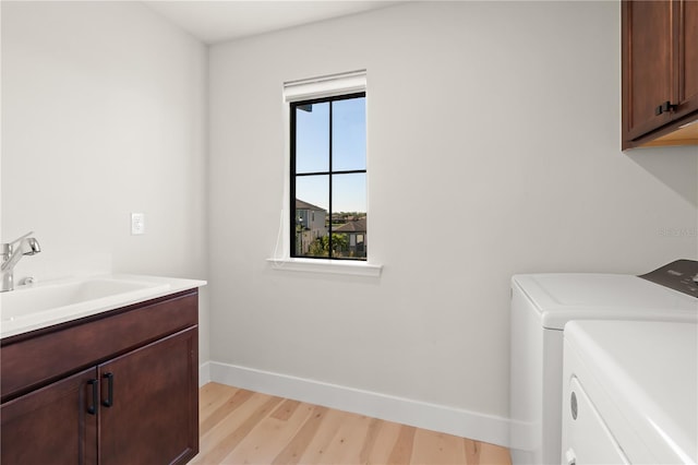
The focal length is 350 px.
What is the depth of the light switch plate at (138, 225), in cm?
201.0
